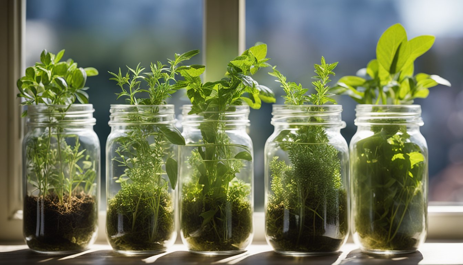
Depth comparison of the clear glass jar with plants seen at (389, 146) and the surface at (413, 12): the farther is the surface at (413, 12).
Seen from the camera, the leafy plant top seen at (392, 72) lies at a depth of 30.3 inches.
The camera sees the surface at (220, 128) at a depth of 28.4 inches.
The camera's distance to the surface at (384, 224) comes out to 27.9 inches.
